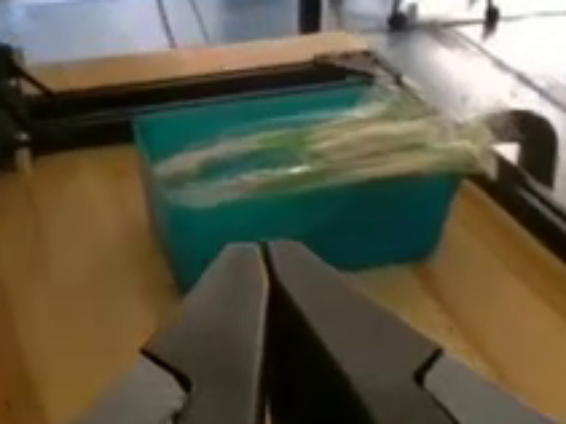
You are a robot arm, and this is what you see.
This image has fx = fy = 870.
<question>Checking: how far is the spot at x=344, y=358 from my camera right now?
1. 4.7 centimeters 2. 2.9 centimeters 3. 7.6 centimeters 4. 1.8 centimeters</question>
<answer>3.</answer>
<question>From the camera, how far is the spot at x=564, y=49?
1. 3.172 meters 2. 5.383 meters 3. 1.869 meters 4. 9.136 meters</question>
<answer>1.</answer>
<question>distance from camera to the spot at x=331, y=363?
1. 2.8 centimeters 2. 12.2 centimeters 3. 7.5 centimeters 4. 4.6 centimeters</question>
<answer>3.</answer>
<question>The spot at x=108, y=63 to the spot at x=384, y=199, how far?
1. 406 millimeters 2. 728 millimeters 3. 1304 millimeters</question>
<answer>1.</answer>
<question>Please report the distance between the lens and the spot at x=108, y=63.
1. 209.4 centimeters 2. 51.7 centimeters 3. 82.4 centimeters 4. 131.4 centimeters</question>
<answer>3.</answer>
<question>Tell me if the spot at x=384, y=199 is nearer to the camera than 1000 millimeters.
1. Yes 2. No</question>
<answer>1.</answer>
